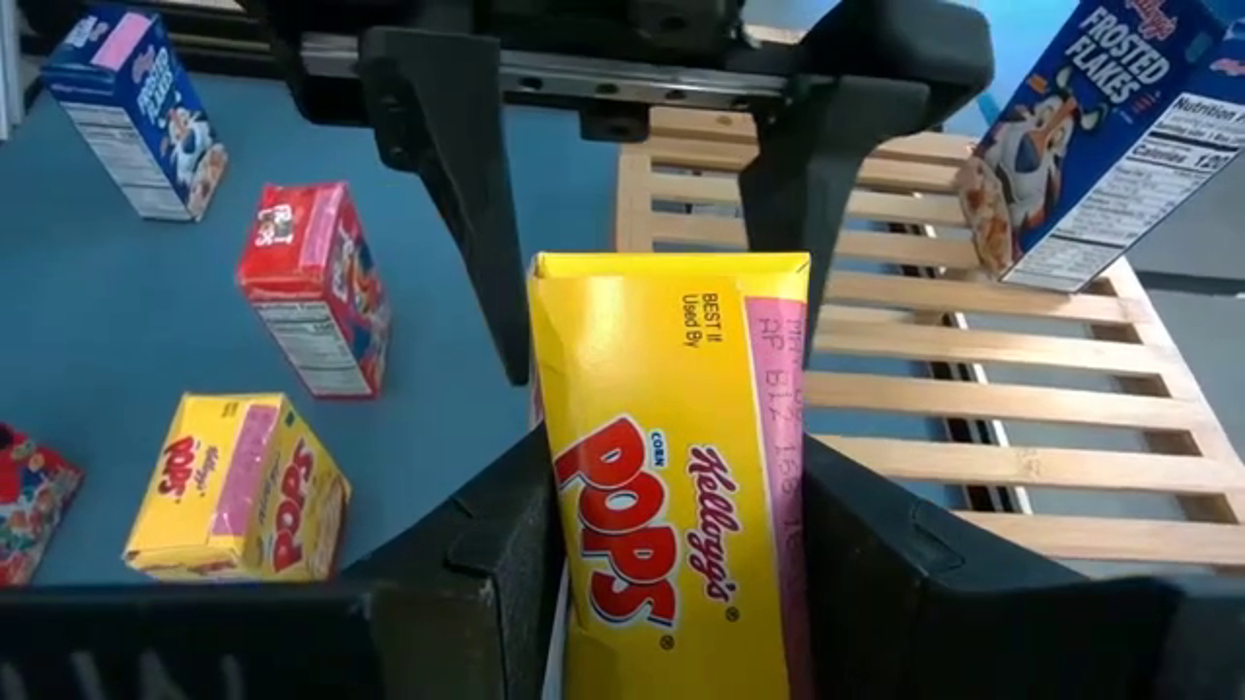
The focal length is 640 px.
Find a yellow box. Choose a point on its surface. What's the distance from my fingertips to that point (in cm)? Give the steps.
Where the fingertips would meet: pixel (680, 455), depth ≈ 10.9 cm
Yellow box: pixel (674, 467), depth ≈ 8.1 cm
Ahead = object depth - fingertip depth = 8.1 - 10.9 = -2.8 cm
Right of the fingertips ≈ -0.3 cm
Down from the fingertips ≈ -0.3 cm
Distance = sqrt(ahead^2 + right^2 + down^2) = sqrt((-2.8)^2 + (-0.3)^2 + (-0.3)^2) = 2.8 cm
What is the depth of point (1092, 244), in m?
0.261
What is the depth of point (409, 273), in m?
0.466
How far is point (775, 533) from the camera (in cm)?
8.1
